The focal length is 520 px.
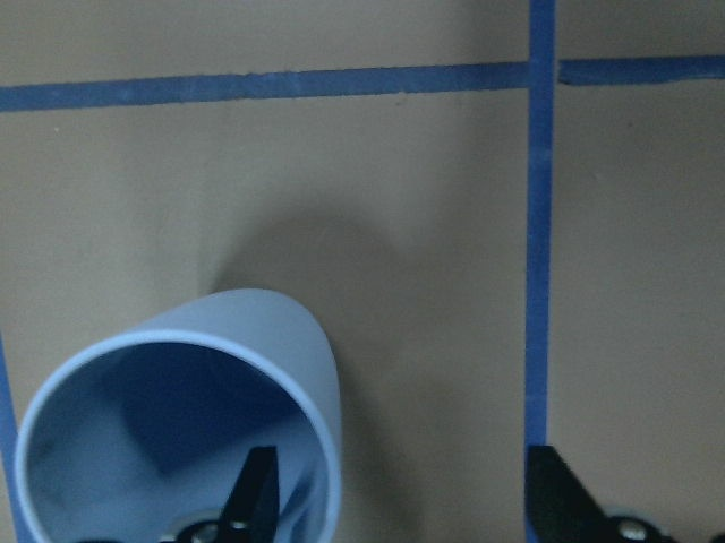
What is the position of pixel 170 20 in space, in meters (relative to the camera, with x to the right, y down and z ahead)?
(-0.076, -0.096, 0.201)

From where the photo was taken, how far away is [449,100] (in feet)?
0.673

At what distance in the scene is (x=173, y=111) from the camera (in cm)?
20.7

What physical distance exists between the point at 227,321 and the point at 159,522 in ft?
0.215

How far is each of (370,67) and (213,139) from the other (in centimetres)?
6.9

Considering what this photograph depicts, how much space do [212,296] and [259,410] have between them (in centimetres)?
5.5

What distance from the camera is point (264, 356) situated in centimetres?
13.1

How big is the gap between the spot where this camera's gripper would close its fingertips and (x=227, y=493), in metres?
0.065

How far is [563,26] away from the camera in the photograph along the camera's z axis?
0.200 metres

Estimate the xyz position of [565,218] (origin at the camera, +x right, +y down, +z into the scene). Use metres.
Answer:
(0.081, -0.021, 0.214)

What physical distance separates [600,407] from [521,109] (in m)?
0.133

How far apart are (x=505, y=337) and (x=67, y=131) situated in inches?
7.83

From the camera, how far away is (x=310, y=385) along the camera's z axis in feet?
0.464

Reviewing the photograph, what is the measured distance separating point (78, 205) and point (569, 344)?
214 mm

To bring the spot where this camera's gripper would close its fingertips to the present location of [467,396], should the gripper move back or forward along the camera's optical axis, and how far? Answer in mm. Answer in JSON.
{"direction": "forward", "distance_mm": 69}

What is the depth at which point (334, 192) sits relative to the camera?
0.697ft

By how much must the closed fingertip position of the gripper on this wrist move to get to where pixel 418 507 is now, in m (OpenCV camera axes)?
(0.012, 0.050, 0.080)

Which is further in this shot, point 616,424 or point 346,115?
point 616,424

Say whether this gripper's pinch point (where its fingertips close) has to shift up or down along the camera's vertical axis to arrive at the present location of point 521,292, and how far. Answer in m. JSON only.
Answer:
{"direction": "up", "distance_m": 0.049}

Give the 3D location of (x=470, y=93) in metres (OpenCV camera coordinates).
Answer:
(0.040, -0.069, 0.205)

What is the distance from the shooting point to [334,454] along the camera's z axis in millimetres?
135

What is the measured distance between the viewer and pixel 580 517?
0.114 metres

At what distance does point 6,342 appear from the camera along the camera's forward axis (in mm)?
228

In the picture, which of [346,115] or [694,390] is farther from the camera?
[694,390]
